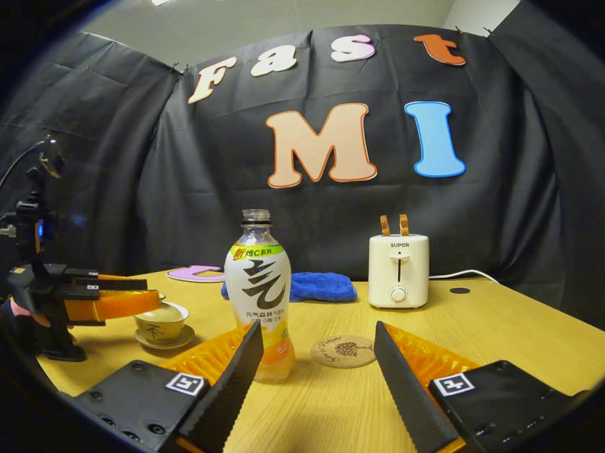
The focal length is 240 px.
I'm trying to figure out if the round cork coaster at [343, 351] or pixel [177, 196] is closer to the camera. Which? The round cork coaster at [343, 351], I think.
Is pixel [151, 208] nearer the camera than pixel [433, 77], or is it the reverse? That would be pixel [433, 77].
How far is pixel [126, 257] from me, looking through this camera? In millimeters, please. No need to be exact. It's 984 mm away.
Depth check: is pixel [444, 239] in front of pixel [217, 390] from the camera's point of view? Nope
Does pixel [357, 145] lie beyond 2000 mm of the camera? Nope
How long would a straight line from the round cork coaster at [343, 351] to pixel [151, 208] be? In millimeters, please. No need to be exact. The distance is about 1240 mm.
